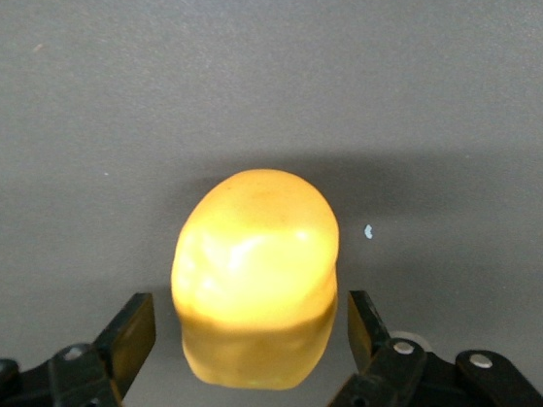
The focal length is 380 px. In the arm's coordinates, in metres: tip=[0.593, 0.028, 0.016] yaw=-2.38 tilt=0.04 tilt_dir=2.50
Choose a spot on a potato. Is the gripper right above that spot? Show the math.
Potato: pixel (255, 276)
Going straight down, the gripper lands at: (252, 320)
Offset right in the image ≈ 0.004 m
Offset up in the image ≈ 0.031 m
Image right, in the arm's axes = (cos(yaw), sin(yaw)) = (cos(-2.38), sin(-2.38)) = (-0.724, -0.690)
Image up, in the arm's axes = (-sin(yaw), cos(yaw)) = (0.690, -0.724)
Move = offset right * image right + offset up * image up = 0.004 * (-0.724, -0.690) + 0.031 * (0.690, -0.724) = (0.018, -0.025) m
Target = tip + move = (0.593, 0.028) + (0.018, -0.025) = (0.611, 0.003) m
Distance to move = sqrt(0.018^2 + (-0.025)^2) = 0.031 m
Lined up (within 0.02 m)? 0.031 >= 0.02, so no
